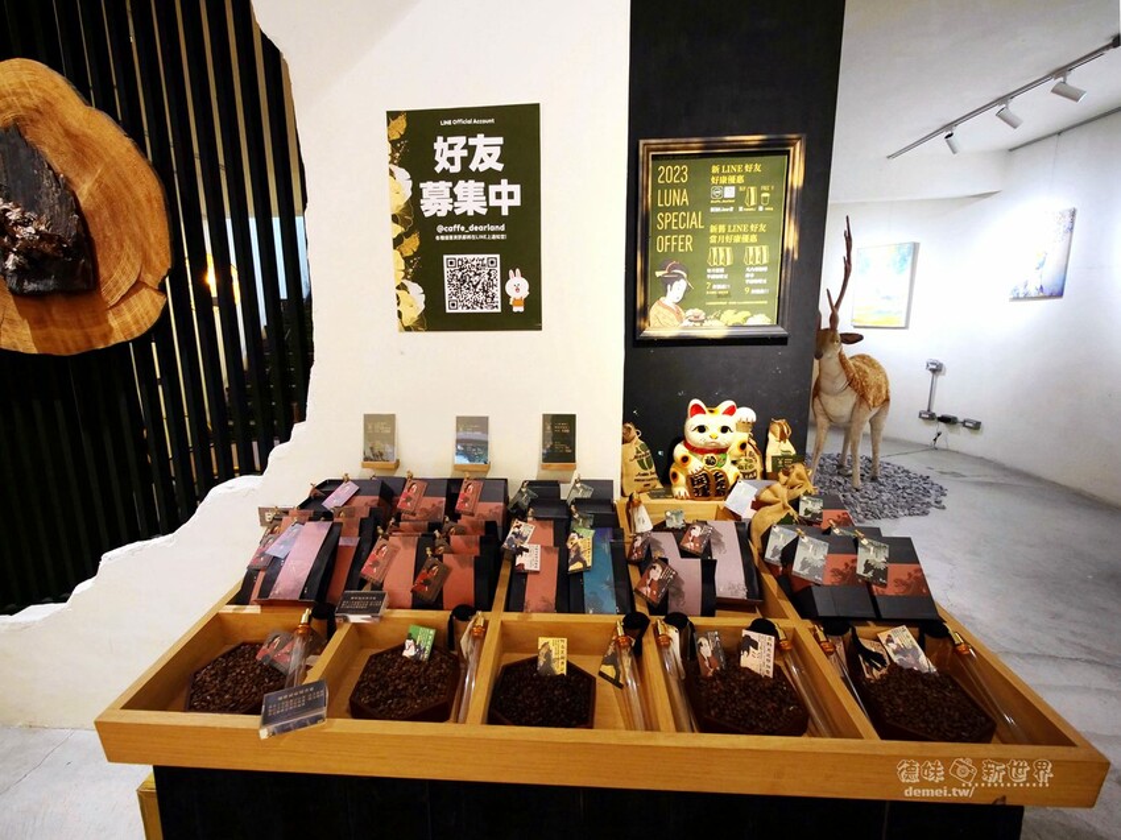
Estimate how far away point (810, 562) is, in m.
0.902
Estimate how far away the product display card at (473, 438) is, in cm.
132.8
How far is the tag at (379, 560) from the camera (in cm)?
95.0
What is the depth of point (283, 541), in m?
1.052
